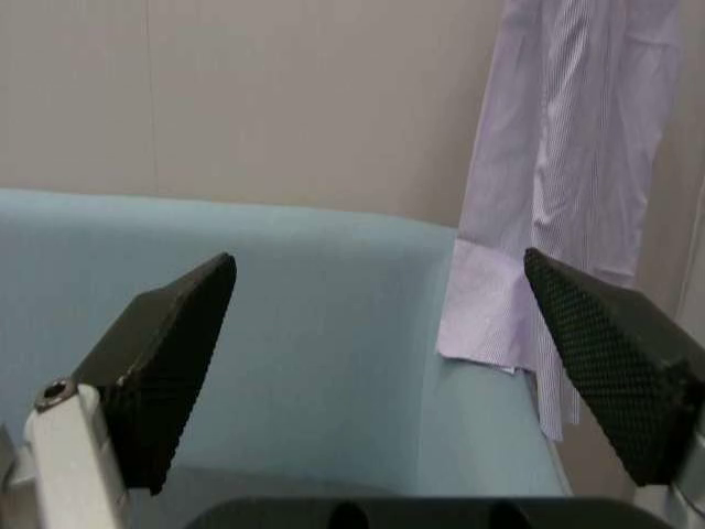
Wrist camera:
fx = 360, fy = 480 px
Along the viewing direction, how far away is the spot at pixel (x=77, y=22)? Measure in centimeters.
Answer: I'd estimate 60.5 cm.
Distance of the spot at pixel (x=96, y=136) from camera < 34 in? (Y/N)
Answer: Y
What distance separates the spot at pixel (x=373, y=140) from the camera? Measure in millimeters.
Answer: The camera is 700 mm from the spot at pixel (x=373, y=140).
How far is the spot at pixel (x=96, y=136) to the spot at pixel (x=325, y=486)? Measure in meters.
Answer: roughly 0.648 m
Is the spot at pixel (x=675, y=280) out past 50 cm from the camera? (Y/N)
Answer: Y
